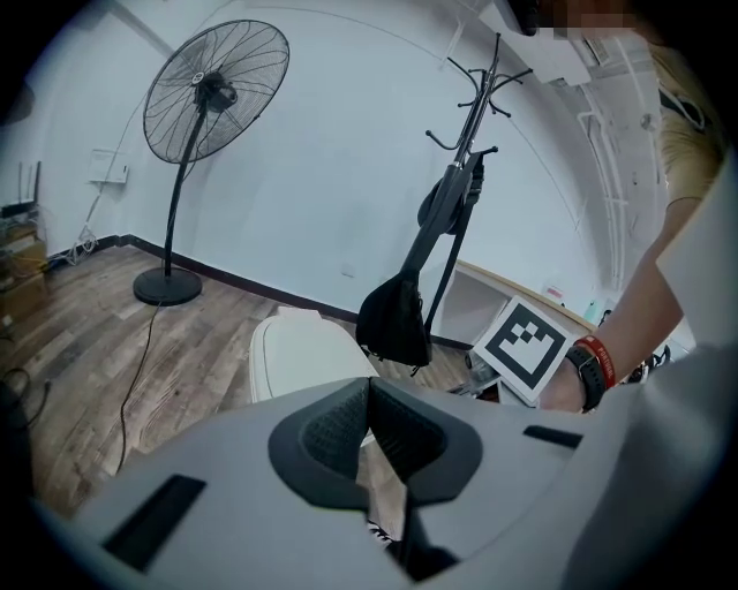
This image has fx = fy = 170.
### So how far away from us is the point at [486, 281] in this picture? Round it.
It's 38 inches away.

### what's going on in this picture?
a fisheye view of a white-walled room with a wood-look floor, showing a black pedestal fan, a coat rack with a black bag on it, and someone's arm next to a black and white square marker.

### Where along the depth axis is the point at [302, 385], counting from the camera? Round it.
That's 9 inches.

### How far off is the point at [371, 284] from whoever took this picture? Round it.
Roughly 49 inches.

### How do the point at [507, 214] and the point seen at [303, 356] compare, which is closer to the camera?
The point seen at [303, 356], I think.

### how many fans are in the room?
just one

